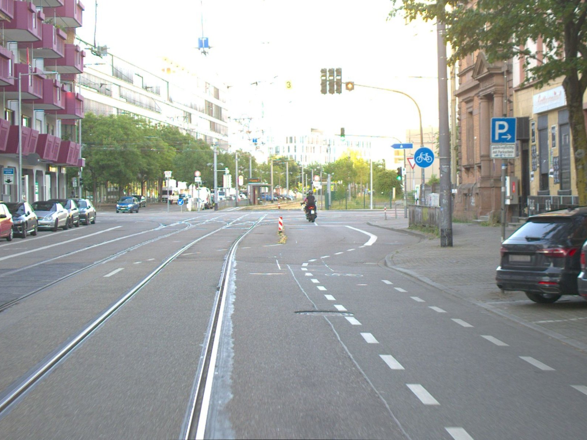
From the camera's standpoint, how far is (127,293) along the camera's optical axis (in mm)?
19696

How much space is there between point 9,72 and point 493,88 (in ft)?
63.3

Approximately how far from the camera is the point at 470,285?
74.8 feet

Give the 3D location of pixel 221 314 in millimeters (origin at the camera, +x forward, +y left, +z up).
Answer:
(16099, 922, -1205)

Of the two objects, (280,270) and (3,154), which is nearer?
(280,270)

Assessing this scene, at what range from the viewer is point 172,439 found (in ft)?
25.4

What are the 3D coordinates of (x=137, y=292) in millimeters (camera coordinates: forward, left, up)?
(19772, 2462, -1135)

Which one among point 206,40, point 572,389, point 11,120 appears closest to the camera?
point 572,389

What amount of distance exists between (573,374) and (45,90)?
49146mm

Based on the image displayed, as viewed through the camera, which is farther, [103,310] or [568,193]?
[568,193]

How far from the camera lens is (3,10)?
51.0 metres

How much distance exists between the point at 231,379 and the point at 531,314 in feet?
25.8

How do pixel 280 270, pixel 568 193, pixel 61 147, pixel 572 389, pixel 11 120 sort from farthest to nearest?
pixel 61 147 > pixel 11 120 > pixel 568 193 > pixel 280 270 > pixel 572 389

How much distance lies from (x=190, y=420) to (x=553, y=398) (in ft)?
10.1

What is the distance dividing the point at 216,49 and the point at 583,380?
25.3m

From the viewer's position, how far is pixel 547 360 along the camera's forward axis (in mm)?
12306

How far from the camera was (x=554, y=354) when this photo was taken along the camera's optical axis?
12840 mm

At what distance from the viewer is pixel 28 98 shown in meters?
60.6

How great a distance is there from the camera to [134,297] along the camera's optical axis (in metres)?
18.9

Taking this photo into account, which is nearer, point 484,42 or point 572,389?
point 572,389

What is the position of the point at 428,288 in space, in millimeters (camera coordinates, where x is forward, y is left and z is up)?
(22315, -2392, -1196)

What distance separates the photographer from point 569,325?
15871 millimetres

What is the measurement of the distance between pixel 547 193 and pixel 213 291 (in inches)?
1047
